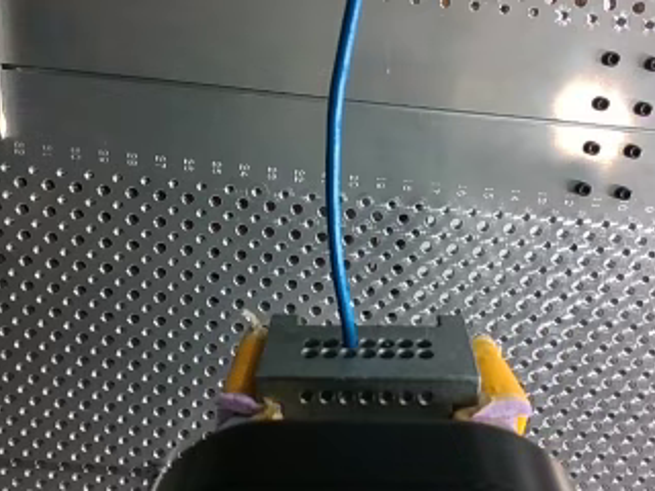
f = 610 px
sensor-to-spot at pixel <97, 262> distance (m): 0.477
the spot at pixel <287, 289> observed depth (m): 0.477
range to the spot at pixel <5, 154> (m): 0.456
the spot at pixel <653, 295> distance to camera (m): 0.467
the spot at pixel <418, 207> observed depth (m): 0.457
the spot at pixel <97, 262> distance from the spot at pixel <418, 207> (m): 0.246
